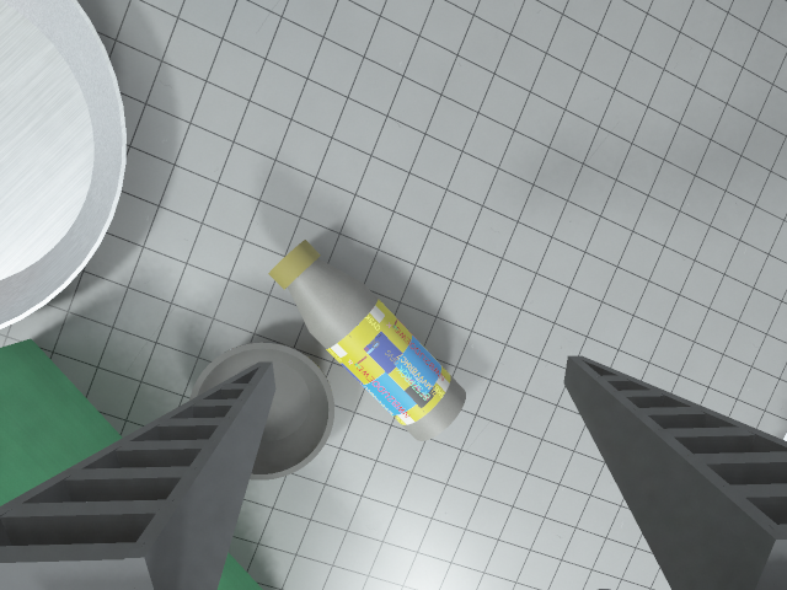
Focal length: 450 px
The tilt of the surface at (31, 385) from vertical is 0°.
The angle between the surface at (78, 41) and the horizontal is 42°.
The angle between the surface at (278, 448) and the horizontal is 42°.
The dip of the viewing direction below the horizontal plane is 81°.
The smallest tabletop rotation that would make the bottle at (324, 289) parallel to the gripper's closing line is 48°.
